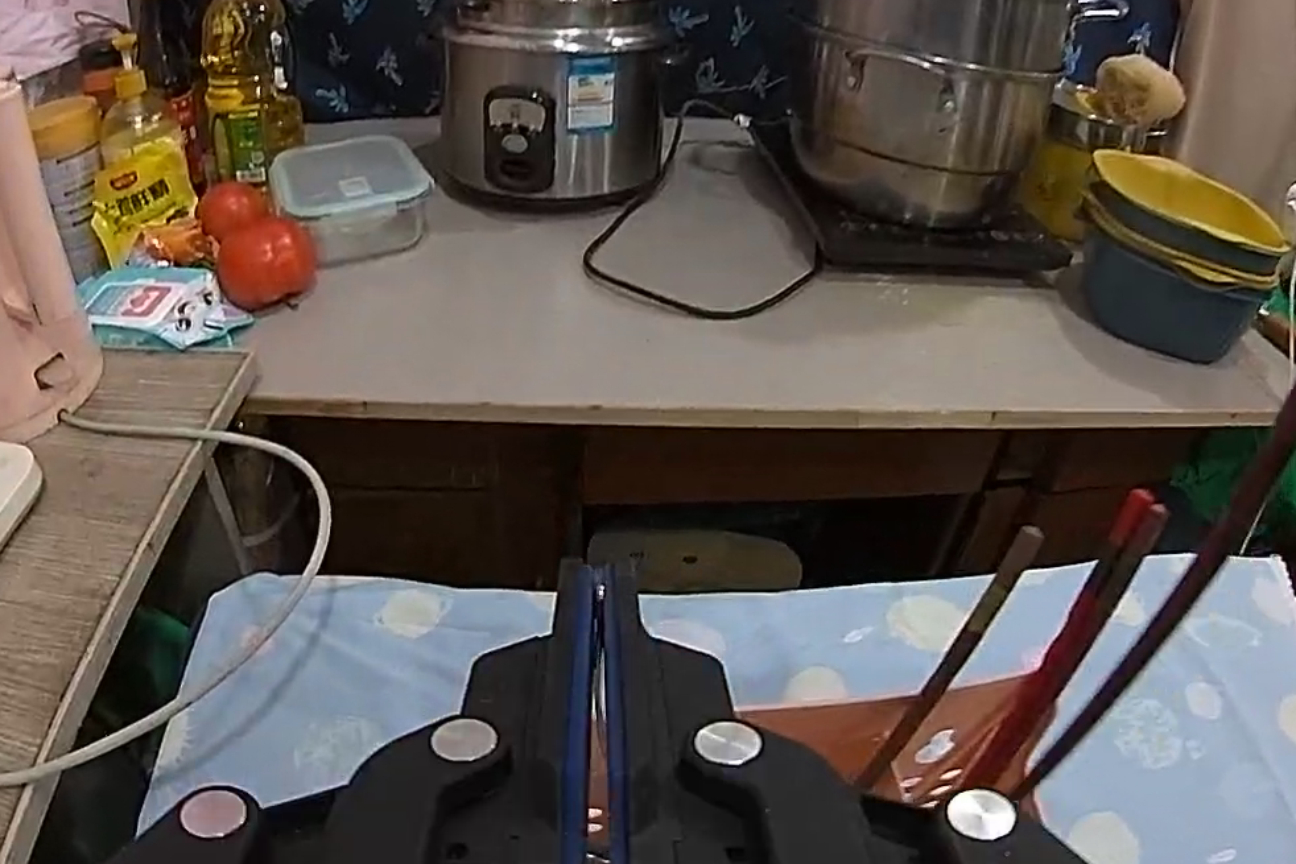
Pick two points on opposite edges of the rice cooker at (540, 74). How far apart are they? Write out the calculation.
Real size ≈ 22.2 cm
Edges: (445, 75), (664, 73)
Apparent size = √((664 - 445)² + (75 - 73)²) = 219 px
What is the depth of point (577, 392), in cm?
58.4
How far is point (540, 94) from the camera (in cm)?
74.2
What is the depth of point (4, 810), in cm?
25.5
